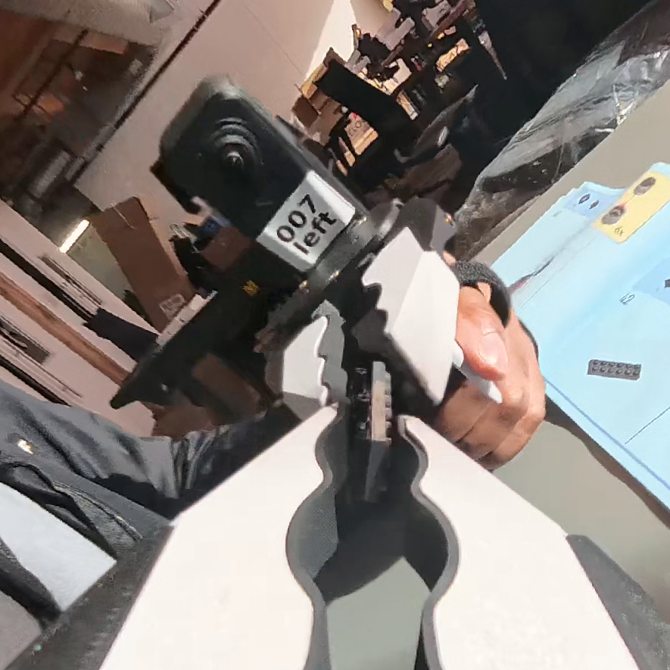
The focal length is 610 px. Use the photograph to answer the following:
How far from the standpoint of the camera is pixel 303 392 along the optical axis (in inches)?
7.97

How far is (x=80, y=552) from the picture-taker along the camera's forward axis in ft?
0.937

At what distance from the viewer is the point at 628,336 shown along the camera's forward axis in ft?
0.997

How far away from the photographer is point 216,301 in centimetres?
192.8

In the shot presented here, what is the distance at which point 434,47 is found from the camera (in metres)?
3.995

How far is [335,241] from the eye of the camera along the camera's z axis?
30.8 cm

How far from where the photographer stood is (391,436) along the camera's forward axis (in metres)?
0.131

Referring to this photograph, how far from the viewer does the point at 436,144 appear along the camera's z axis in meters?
1.189

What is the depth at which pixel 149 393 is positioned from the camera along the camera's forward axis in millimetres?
2045
